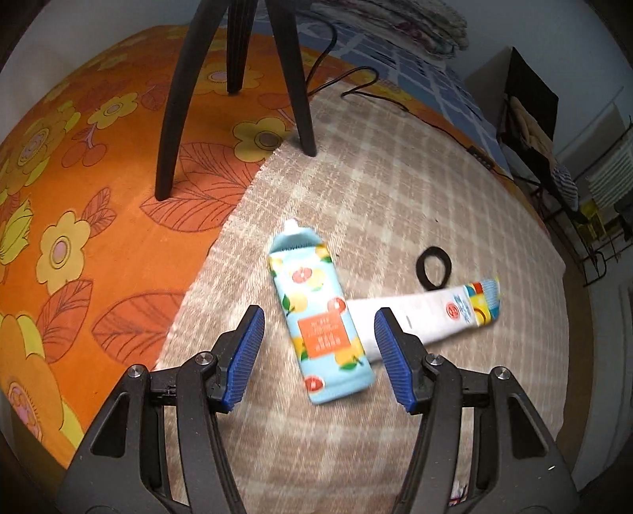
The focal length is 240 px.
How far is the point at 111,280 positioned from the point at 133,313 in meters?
0.029

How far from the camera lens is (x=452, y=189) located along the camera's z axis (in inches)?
10.09

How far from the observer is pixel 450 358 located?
163mm

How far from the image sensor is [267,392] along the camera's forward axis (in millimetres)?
116

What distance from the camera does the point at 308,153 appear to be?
0.197 metres

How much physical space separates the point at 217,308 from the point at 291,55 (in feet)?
0.542

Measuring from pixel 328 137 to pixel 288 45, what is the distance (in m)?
0.110

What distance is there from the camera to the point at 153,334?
0.115 meters

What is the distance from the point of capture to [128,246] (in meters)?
0.130

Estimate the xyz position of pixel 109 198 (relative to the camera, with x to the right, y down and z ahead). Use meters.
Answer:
(-0.161, -0.040, 0.136)

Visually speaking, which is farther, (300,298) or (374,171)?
(374,171)

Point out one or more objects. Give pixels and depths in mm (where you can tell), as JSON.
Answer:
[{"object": "orange sheet", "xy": [79, 198]}, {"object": "tripod", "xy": [237, 79], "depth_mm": 194}, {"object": "pouch", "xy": [321, 316], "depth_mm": 132}, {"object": "long white wrapper", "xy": [427, 316], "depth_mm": 155}, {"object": "black ring", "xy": [433, 267]}, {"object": "blanket", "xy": [396, 198], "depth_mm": 212}]

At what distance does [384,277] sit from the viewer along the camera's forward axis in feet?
0.565

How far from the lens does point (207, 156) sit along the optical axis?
17.7 cm

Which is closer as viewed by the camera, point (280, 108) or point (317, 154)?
point (317, 154)

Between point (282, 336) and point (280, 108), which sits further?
point (280, 108)

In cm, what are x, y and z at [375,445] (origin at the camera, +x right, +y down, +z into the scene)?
(3.8, 12.8, 11.8)

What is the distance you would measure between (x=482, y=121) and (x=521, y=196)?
0.368 metres
